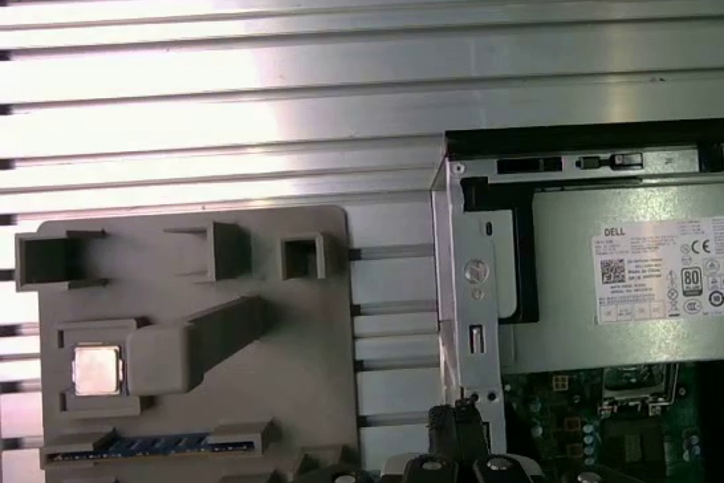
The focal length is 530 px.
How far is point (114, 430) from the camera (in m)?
0.36
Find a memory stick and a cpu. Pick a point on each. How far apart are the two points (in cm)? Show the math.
Memory stick: pixel (165, 443), depth ≈ 35.1 cm
Cpu: pixel (97, 368), depth ≈ 35.3 cm
Offset across the image ≈ 6.9 cm
Depth offset = 35.3 - 35.1 = 0.2 cm
Distance = sqrt(offset across the image^2 + depth offset^2) = sqrt(6.9^2 + 0.2^2) = 6.9 cm
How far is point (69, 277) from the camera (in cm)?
36.3
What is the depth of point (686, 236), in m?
0.22
